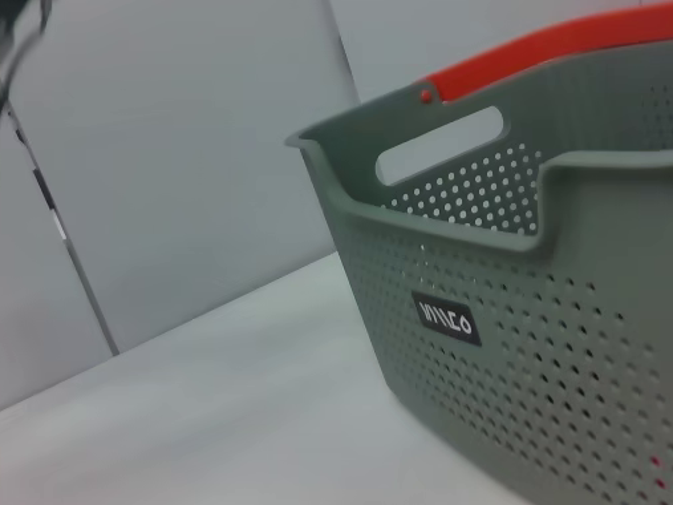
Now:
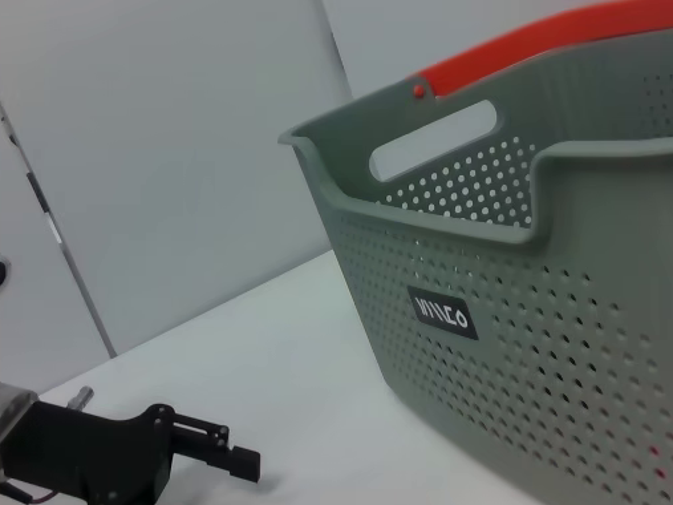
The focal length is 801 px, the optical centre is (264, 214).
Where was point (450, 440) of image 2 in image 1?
[451, 445]
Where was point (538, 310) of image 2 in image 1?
[542, 318]
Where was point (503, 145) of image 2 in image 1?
[509, 151]
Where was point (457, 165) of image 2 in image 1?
[462, 170]
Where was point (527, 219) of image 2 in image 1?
[532, 226]
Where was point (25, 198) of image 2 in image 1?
[31, 195]
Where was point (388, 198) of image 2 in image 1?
[393, 202]
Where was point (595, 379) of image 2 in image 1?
[597, 388]
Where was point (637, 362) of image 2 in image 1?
[640, 372]
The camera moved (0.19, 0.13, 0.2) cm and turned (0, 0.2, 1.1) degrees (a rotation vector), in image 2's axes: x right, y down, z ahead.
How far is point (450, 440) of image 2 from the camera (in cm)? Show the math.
Match in image 1: (451, 445)
Lens distortion: small
With the camera's turn undone = (451, 445) rotated by (0, -0.2, -1.1) degrees = (452, 441)
Disparity in x = 452 − 450 = 2 px, too small to triangulate
Depth ≈ 49.7 cm
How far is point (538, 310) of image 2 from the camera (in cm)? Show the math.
Match in image 1: (542, 318)
Lens distortion: small
With the camera's turn undone = (542, 318) rotated by (0, -0.2, -1.1) degrees = (541, 313)
Disparity in x = 541 − 538 = 3 px, too small to triangulate
Depth ≈ 33.6 cm
